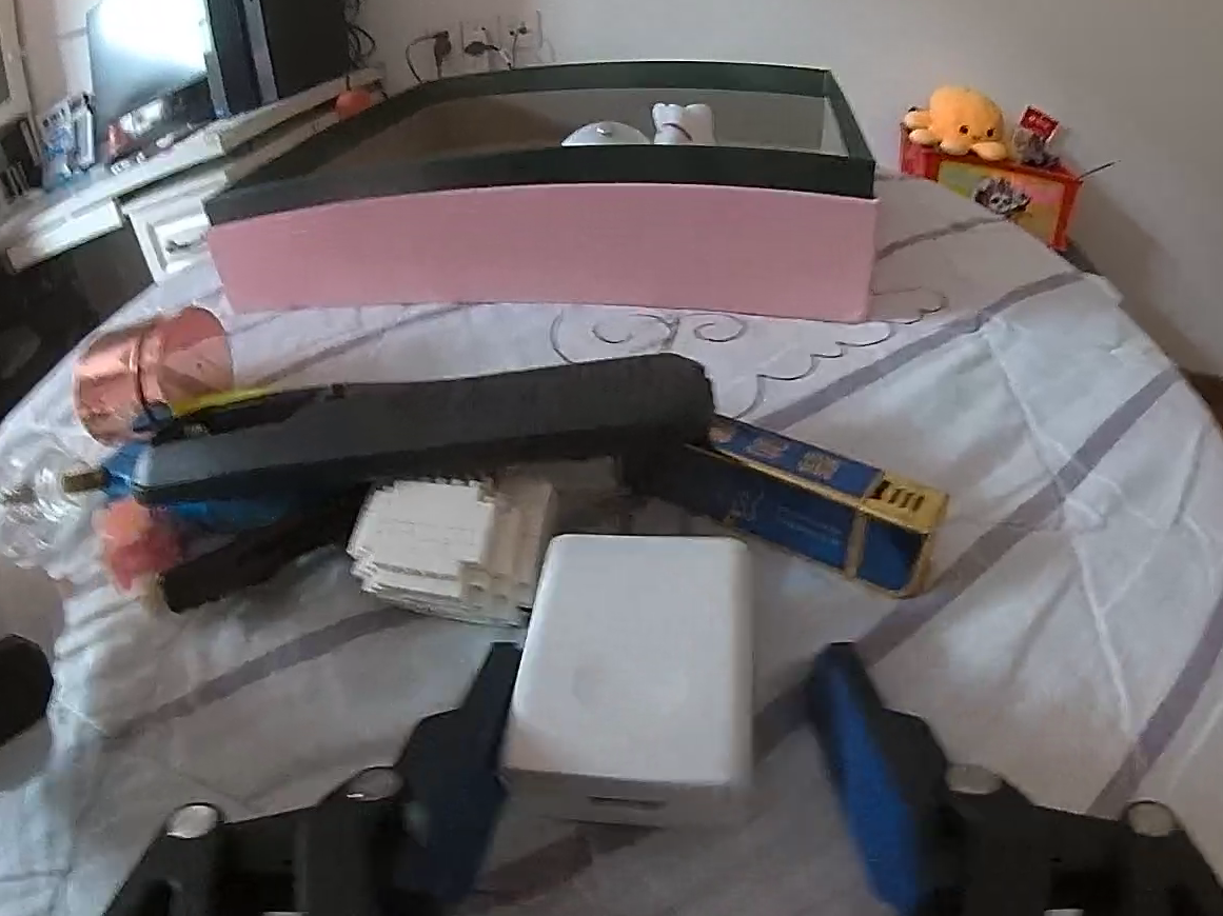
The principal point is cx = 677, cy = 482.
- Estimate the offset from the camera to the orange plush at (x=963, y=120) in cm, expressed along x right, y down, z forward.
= (51.5, -65.3, 90.5)
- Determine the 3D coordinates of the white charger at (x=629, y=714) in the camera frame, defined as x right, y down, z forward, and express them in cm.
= (-0.6, 3.2, 9.3)
